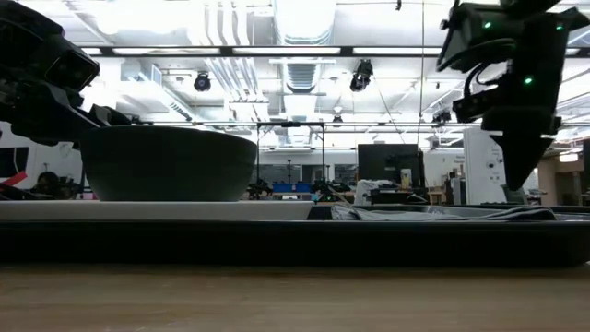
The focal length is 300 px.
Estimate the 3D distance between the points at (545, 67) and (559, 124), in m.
0.10
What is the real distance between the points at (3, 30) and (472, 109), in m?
0.57
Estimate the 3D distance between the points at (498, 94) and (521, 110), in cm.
7.5
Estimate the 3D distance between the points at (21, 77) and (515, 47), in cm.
56.3
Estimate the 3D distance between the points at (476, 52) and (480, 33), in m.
0.02
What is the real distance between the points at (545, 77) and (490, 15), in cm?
9.7
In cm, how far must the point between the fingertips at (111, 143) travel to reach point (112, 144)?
1.4
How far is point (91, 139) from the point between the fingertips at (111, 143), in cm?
1.9
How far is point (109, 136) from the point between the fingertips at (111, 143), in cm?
2.1
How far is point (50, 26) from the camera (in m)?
0.37
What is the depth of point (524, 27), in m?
0.36
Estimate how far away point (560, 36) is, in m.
0.34
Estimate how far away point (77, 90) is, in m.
0.37
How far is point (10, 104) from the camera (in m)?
0.30
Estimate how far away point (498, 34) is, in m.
0.34
